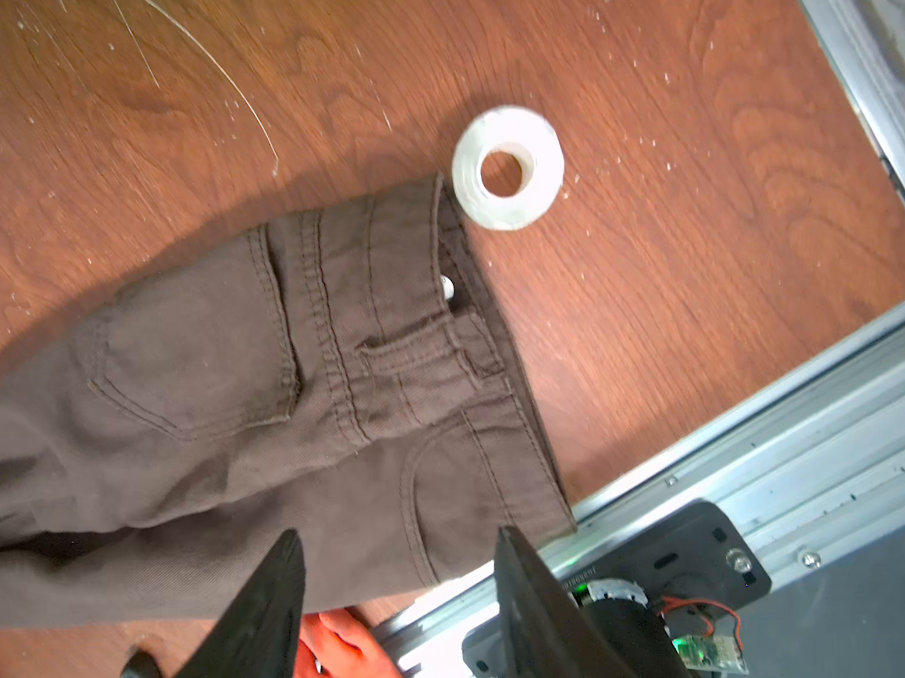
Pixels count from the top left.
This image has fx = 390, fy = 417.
Across and up/down, how far is the tape roll @ 507,168 from where the TCP is pointing in meters? Return JSON. Count right and up as positive.
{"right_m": 0.05, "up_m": 0.07}
